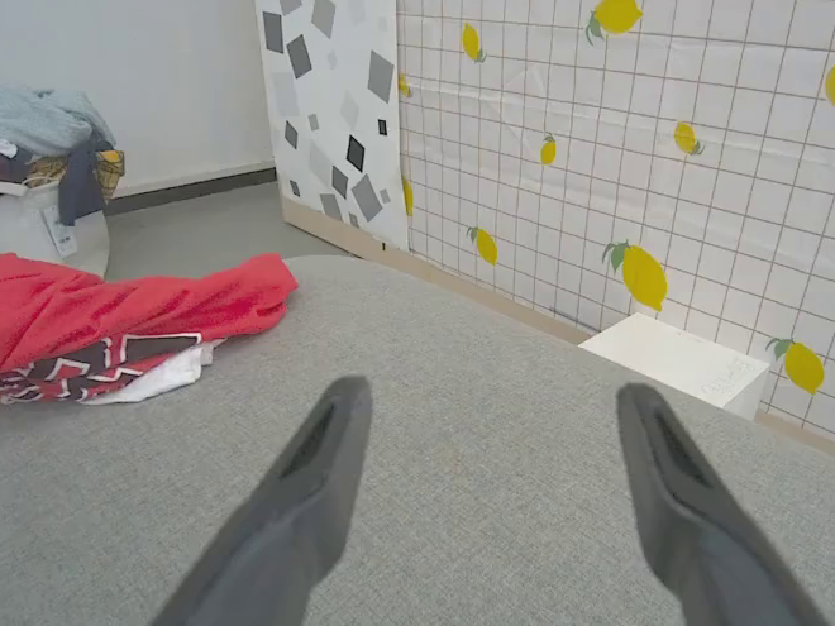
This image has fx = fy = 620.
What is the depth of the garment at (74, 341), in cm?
37.2
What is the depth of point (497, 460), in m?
0.344
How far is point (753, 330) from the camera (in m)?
0.884
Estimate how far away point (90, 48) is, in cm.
164.0
